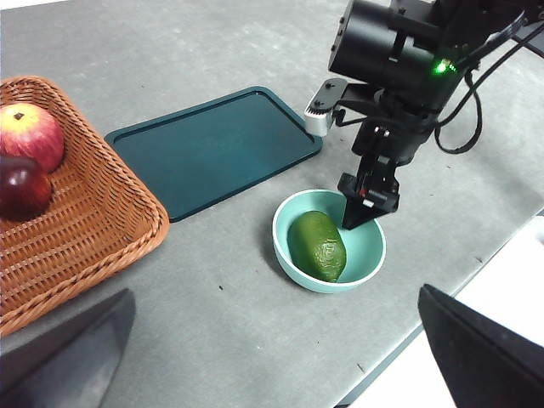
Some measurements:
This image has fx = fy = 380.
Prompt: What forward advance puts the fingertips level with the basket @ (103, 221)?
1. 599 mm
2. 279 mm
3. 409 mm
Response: 2

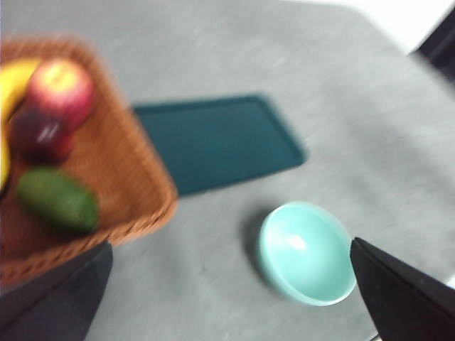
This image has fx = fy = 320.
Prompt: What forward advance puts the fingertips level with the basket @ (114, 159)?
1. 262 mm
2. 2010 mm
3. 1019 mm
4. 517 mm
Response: 1

